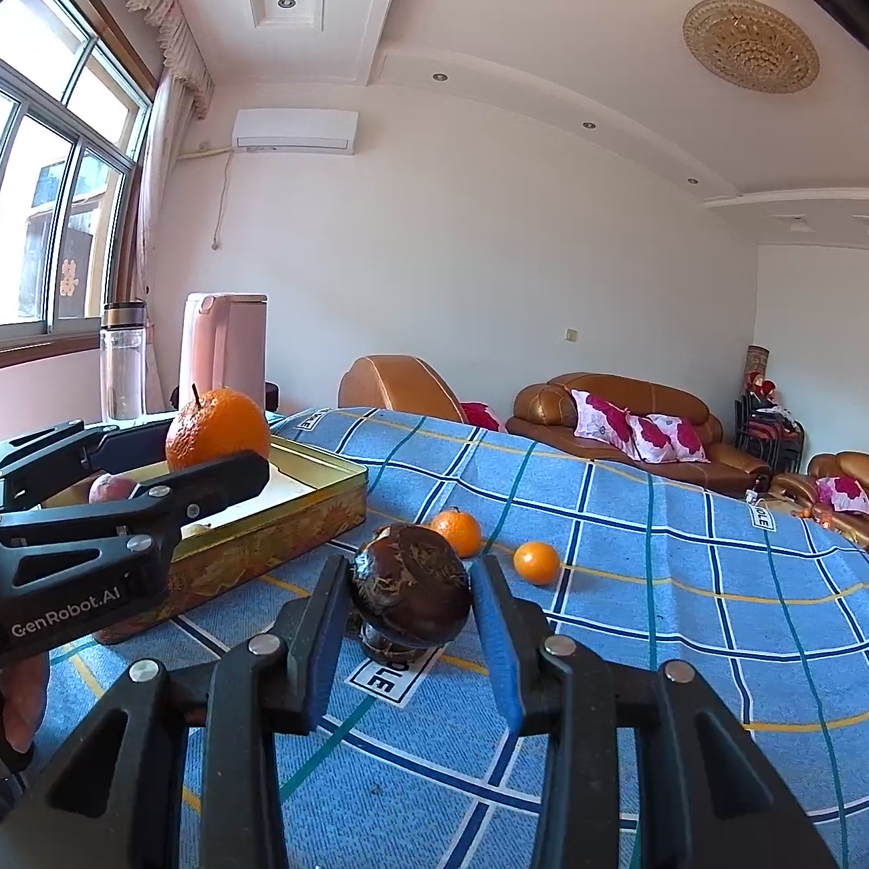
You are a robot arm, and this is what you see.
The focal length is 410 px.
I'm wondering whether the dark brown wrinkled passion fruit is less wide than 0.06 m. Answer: yes
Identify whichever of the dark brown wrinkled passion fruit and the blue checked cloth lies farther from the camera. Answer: the blue checked cloth
